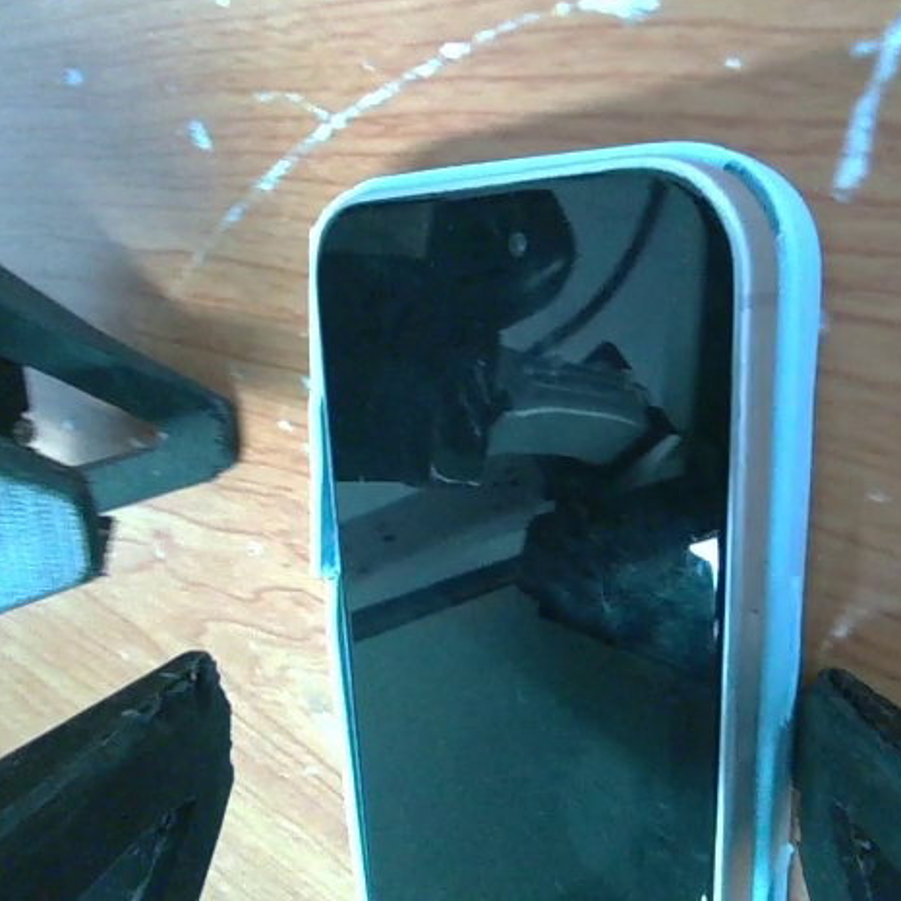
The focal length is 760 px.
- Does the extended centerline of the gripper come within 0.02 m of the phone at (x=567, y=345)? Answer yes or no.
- no
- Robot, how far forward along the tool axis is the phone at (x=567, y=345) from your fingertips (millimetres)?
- 15 mm
